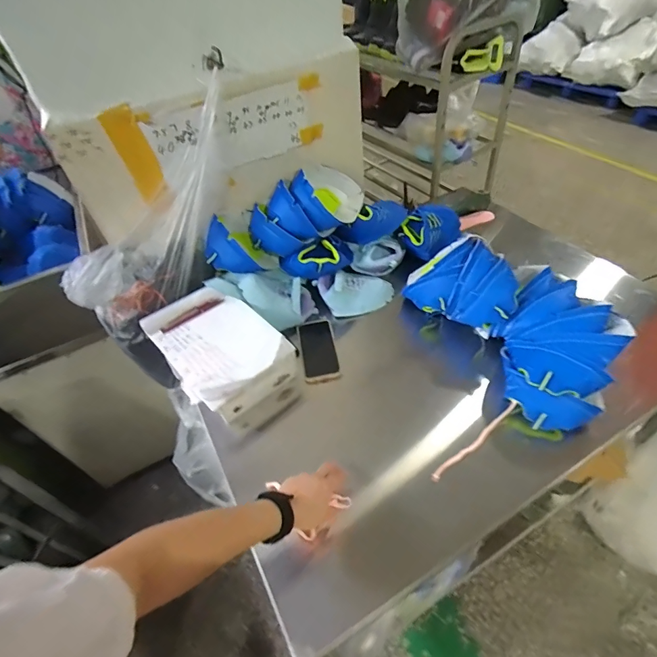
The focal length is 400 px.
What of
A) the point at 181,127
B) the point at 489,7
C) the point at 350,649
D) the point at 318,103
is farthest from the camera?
the point at 489,7

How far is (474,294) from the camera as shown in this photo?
781 millimetres

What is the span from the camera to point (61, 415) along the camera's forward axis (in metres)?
1.136

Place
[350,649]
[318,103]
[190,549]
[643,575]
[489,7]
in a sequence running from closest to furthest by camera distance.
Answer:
1. [190,549]
2. [350,649]
3. [318,103]
4. [489,7]
5. [643,575]

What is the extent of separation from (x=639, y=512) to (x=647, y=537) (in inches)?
2.30

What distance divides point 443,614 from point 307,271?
1060 mm

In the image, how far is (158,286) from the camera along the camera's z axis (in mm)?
855

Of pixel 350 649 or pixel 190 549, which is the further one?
pixel 350 649

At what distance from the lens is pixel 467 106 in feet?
4.586

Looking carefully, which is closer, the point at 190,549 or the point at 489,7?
the point at 190,549

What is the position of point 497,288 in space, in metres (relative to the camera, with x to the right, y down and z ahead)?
(0.324, -0.076, 0.766)

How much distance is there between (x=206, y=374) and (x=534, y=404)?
1.911 ft

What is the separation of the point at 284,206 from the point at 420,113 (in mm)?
826

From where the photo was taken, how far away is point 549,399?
2.224ft

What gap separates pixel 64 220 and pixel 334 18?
88.6 cm

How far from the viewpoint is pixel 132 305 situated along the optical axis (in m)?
0.857

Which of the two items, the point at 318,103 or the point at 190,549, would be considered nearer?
the point at 190,549

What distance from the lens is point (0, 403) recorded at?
106.7cm

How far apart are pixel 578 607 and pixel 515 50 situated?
5.343 ft

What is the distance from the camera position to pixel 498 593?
1174mm

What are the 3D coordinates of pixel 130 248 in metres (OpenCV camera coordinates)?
(-0.412, -0.166, 0.829)

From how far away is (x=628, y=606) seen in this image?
3.718 feet

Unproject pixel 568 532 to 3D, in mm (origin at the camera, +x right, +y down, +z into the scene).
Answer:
(763, 647, 1268)
